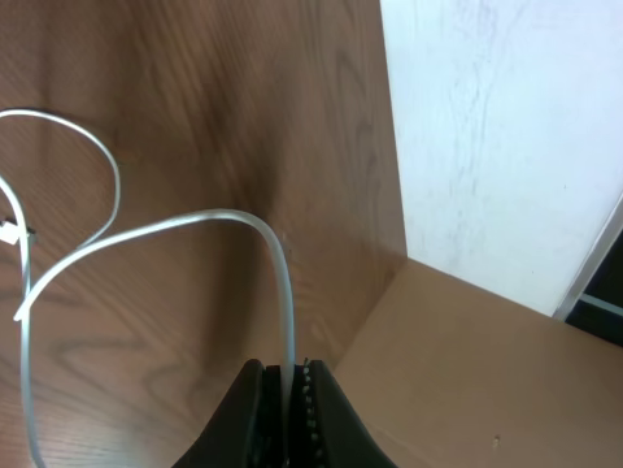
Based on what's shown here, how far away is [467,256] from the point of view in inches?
38.25

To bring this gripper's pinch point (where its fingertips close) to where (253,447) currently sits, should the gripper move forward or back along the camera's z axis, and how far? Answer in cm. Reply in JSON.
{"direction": "back", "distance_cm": 2.9}

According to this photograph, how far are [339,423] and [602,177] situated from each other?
2.251ft

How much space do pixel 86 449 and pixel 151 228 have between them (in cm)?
27.1

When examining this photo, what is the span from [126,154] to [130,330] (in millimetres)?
196

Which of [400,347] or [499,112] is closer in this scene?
[499,112]

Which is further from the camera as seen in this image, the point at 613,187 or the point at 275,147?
the point at 613,187

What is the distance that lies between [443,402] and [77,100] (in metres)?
0.908

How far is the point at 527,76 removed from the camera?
0.550 m

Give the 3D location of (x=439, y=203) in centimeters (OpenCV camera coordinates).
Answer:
(25.8, -6.2, 87.5)

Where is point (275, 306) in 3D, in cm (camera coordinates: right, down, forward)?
(-5.8, 11.5, 67.5)

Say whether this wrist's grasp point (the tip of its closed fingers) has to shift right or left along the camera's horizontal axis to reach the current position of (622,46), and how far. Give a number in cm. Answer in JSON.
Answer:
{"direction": "right", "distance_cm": 33.7}

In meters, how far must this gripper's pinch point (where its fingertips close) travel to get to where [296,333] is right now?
0.693

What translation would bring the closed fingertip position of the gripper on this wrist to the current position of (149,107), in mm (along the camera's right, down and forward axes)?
(-134, -144, 264)

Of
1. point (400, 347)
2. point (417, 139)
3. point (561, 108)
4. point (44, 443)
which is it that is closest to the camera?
point (44, 443)

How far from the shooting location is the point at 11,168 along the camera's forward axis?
287 millimetres

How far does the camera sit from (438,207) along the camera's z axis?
0.883m

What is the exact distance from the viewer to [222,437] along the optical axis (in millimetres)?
61

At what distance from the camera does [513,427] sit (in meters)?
0.874

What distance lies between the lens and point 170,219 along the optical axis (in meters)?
0.425

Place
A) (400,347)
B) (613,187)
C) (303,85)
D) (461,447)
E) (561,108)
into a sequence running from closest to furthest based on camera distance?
(303,85) → (561,108) → (613,187) → (461,447) → (400,347)

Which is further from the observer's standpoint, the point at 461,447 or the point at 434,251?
the point at 434,251

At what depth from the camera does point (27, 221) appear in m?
0.311

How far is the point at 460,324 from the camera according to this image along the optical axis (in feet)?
3.334

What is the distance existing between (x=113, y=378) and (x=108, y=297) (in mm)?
109

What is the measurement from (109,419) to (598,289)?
93.4 centimetres

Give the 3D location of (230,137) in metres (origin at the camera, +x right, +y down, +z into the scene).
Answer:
(-0.088, -0.104, 0.450)
